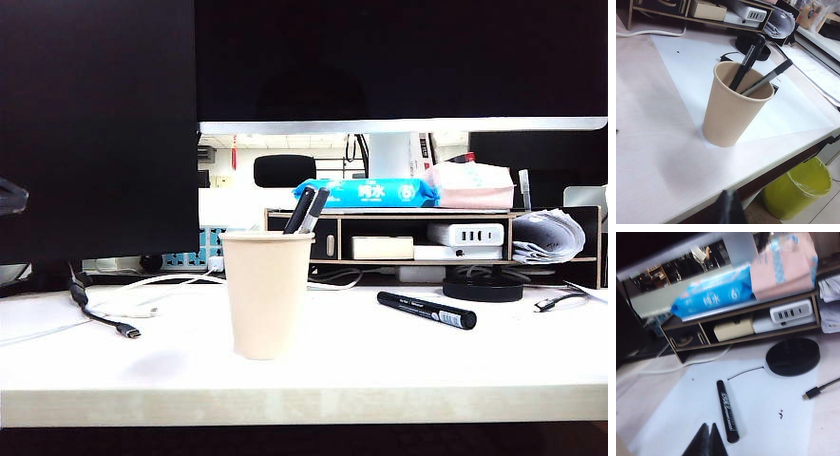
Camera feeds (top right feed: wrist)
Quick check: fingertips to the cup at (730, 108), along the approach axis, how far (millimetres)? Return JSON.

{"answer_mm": 144}

